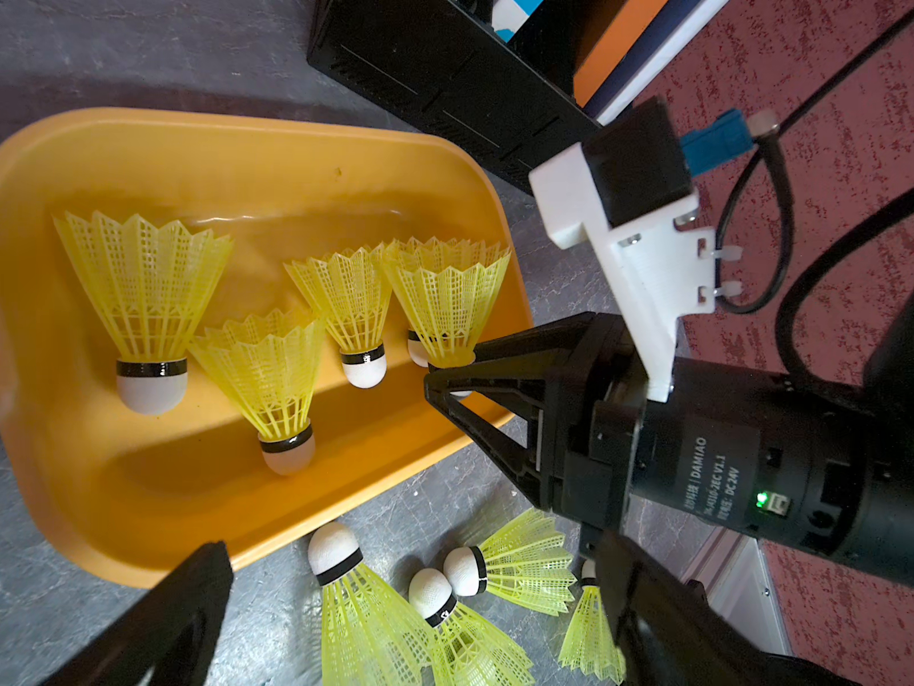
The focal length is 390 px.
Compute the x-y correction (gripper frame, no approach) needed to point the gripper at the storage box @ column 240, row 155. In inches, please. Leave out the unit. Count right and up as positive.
[-3.2, 3.1]
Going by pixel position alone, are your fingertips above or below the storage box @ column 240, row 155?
below
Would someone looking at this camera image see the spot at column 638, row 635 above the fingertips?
no
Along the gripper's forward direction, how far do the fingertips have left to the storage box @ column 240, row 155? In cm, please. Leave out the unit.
13.4
